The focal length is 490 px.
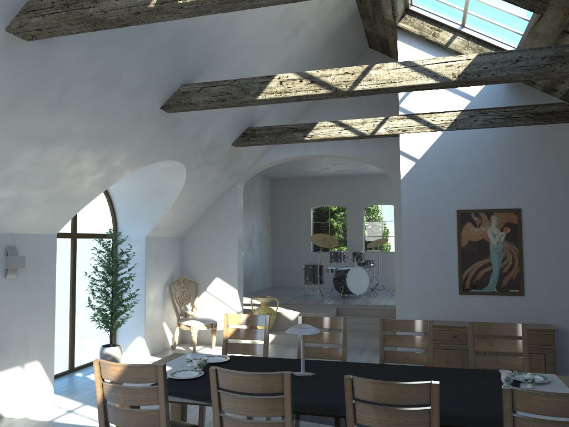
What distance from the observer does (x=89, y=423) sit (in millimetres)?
4662

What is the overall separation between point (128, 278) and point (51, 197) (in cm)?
204

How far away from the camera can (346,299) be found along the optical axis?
33.8 ft

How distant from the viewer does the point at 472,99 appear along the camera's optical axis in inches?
243

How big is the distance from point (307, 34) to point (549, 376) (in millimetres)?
4570

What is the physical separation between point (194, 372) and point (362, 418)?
4.99 feet

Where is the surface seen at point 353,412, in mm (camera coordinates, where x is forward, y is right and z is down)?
(2508, 349, 1011)

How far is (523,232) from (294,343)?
4.01 meters

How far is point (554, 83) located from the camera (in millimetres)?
5561

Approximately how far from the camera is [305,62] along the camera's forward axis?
6.69 metres

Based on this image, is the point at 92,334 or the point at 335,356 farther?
the point at 92,334

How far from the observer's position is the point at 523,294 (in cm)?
588

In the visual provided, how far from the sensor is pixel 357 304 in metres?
9.44

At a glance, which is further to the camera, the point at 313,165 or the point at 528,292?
the point at 313,165

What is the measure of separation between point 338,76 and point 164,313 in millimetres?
4992

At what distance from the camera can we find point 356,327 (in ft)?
28.3

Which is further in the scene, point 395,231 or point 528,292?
point 395,231

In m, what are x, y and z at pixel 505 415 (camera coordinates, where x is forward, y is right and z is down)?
(2.31, 1.04, 0.95)

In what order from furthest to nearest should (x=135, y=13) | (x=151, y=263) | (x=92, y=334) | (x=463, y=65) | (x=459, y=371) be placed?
(x=151, y=263), (x=92, y=334), (x=463, y=65), (x=459, y=371), (x=135, y=13)

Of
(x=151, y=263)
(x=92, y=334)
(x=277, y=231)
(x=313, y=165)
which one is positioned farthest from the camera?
(x=277, y=231)

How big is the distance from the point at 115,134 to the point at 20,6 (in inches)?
72.2

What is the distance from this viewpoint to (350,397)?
2.50 metres

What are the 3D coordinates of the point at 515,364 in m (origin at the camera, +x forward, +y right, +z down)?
(4.05, 1.90, 1.24)
